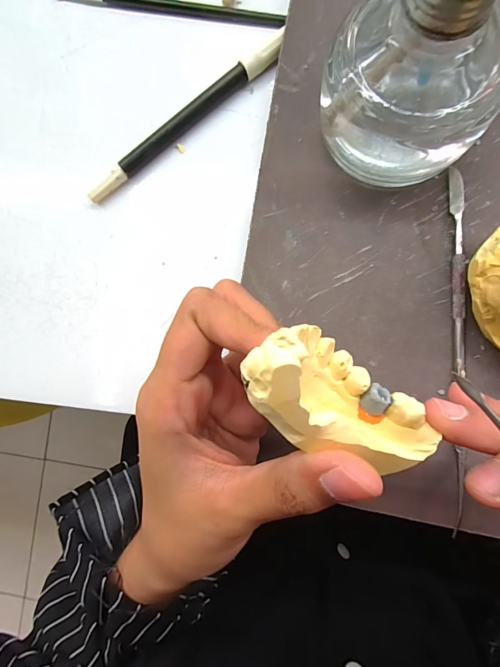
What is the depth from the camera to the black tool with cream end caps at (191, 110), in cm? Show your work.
Opposite edges: (88, 199), (282, 41)
Actual size across the line of sight ~ 13.6 cm
Size in pixels = sqrt((282 - 88)**2 + (199 - 41)**2) = 250 px
Focal length ~ 340 px
Distance = focal length * actual size / size in pixels = 340 * 13.6 / 250 = 18.5 cm
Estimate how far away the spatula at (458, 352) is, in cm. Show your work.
Opposite edges: (455, 166), (460, 525)
Actual size across the line of sight ~ 17.3 cm
Size in pixels = sqrt((460 - 455)**2 + (525 - 166)**2) = 359 px
Distance = focal length * actual size / size in pixels = 340 * 17.3 / 359 = 16.4 cm
